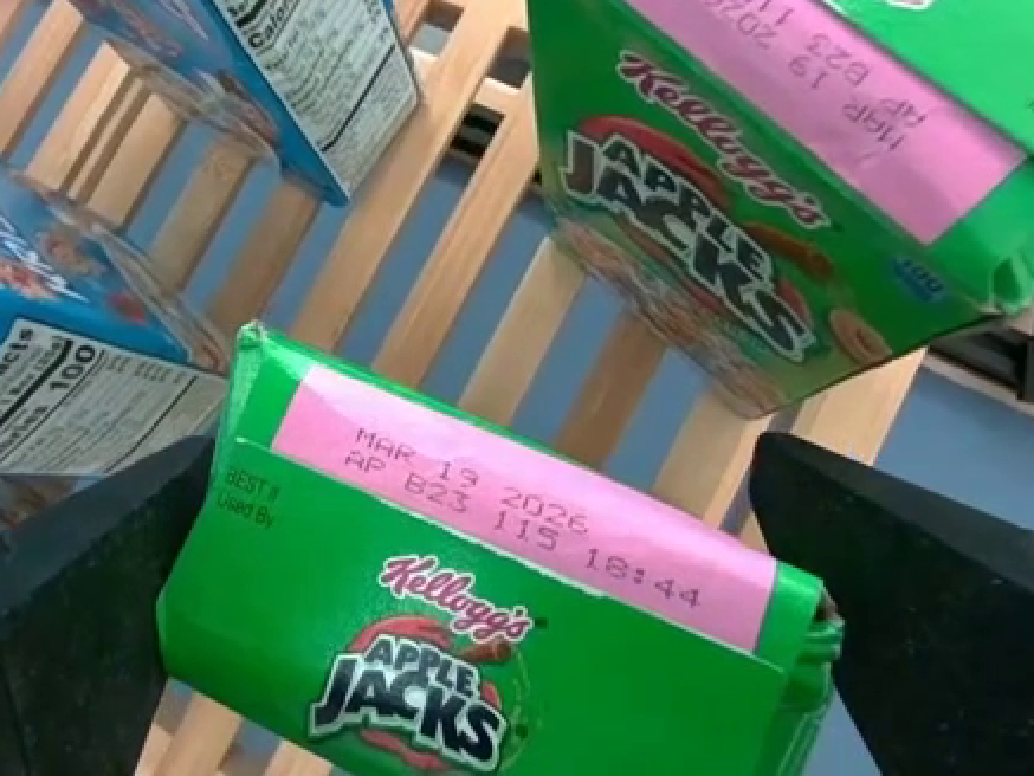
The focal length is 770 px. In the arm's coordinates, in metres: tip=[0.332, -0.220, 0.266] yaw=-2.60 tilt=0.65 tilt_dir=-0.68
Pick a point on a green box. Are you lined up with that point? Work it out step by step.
Green box: at (498, 576)
Where the gripper would land if lowered straight down: (504, 476)
Offset right in the picture ≈ 0.003 m
Offset up in the picture ≈ -0.012 m
Picture right, in the arm's axes = (cos(yaw), sin(yaw)) = (cos(-2.60), sin(-2.60)) = (-0.857, -0.516)
Picture up, in the arm's axes = (-sin(yaw), cos(yaw)) = (0.516, -0.857)
Move = offset right × picture right + offset up × picture up = 0.003 × (-0.857, -0.516) + (-0.012) × (0.516, -0.857) = (-0.009, 0.009) m
Goal = tip + move = (0.332, -0.220) + (-0.009, 0.009) = (0.323, -0.211) m
Distance to move = √((-0.009)² + 0.009²) = 0.013 m
Lined up (within 0.02 m)? 0.013 < 0.02, so yes
